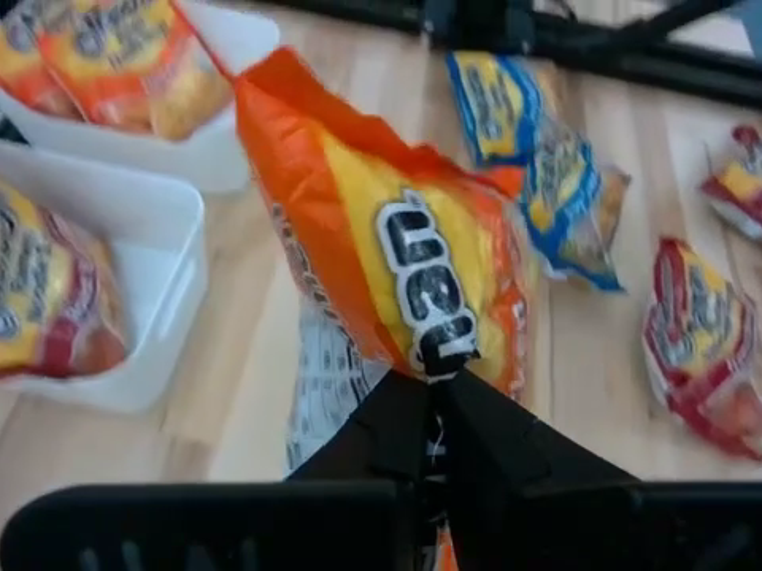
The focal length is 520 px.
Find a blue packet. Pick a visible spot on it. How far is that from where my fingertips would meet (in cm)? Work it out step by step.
Where the fingertips would meet: pixel (427, 380), depth ≈ 11.0 cm
Blue packet: pixel (504, 94), depth ≈ 47.8 cm
Forward = object depth - fingertip depth = 47.8 - 11.0 = 36.8 cm
Right of the fingertips ≈ 10.6 cm
Down from the fingertips ≈ -20.2 cm
Distance = √(forward² + right² + down²) = √(36.8² + 10.6² + (-20.2)²) = 43.3 cm
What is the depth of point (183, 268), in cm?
31.2
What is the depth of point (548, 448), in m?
0.066
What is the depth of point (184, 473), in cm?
31.4
